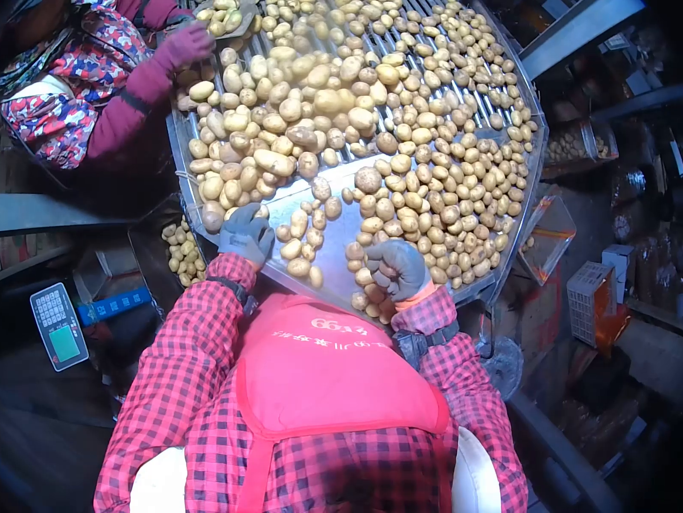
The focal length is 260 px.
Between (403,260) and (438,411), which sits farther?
(403,260)

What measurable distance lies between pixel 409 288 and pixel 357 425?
24.4cm

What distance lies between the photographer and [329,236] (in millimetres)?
597

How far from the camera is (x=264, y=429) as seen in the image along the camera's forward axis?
0.181m

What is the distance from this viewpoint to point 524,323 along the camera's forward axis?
1340 millimetres

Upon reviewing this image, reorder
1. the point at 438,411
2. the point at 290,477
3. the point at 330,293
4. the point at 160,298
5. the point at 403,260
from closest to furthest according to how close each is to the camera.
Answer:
the point at 290,477
the point at 438,411
the point at 403,260
the point at 330,293
the point at 160,298

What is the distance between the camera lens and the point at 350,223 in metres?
0.596

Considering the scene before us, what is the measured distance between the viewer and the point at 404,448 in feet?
0.520

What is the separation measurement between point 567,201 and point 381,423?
1960mm

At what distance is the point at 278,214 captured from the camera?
22.82 inches

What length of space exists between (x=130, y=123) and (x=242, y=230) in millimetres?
356

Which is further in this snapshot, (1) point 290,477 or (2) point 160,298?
(2) point 160,298

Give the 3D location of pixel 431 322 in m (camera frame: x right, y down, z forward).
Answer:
(0.137, 0.099, 0.376)

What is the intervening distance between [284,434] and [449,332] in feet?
0.988

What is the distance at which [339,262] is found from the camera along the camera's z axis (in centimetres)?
60.7

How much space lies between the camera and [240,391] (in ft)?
0.718

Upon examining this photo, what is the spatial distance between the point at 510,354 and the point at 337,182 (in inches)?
53.33

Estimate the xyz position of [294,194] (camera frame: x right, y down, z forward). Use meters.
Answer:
(-0.106, -0.141, 0.580)

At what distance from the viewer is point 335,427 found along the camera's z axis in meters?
0.181

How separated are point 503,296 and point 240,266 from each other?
147.2cm

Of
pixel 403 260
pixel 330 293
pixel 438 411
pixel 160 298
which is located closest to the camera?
pixel 438 411

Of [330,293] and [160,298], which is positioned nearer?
[330,293]

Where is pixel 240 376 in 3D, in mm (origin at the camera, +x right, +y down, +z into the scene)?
(-107, 128, 246)
